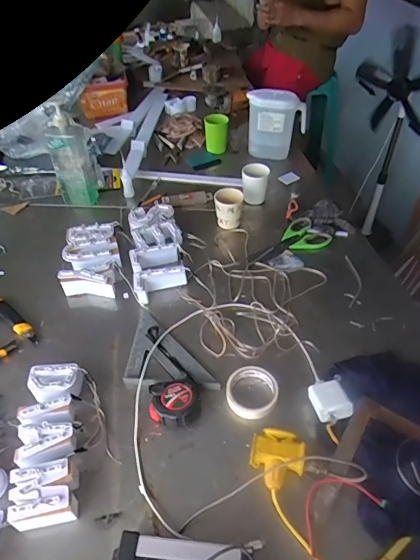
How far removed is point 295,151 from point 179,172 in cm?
39.0

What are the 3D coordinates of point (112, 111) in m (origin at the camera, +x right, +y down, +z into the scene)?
(-0.391, -0.673, 1.671)

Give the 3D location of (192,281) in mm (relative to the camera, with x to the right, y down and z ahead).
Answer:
(-38, 3, 933)

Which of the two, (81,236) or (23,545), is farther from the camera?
(81,236)

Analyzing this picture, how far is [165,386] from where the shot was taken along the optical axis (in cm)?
73.0

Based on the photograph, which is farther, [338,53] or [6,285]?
[338,53]

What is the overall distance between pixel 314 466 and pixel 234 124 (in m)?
1.464

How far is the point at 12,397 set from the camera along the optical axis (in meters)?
0.753

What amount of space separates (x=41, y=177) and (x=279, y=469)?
110.5cm

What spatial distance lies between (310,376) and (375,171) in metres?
1.775

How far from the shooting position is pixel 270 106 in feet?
4.294

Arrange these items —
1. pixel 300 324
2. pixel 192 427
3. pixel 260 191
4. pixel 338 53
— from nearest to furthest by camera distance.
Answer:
pixel 192 427
pixel 300 324
pixel 260 191
pixel 338 53

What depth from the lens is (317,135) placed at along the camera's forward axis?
2659 millimetres

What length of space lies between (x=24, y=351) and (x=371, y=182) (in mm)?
2037

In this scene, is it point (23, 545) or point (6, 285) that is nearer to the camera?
point (23, 545)

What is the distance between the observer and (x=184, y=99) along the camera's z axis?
5.587 feet

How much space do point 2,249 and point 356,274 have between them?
0.886 meters

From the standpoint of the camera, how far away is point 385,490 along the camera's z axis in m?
0.611

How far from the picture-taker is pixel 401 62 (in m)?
1.834

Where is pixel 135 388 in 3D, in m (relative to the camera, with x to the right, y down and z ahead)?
(-0.138, 0.199, 0.768)

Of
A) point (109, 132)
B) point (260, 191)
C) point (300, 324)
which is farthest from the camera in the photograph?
point (109, 132)

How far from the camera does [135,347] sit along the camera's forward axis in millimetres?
832

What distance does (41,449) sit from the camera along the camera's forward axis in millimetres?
645
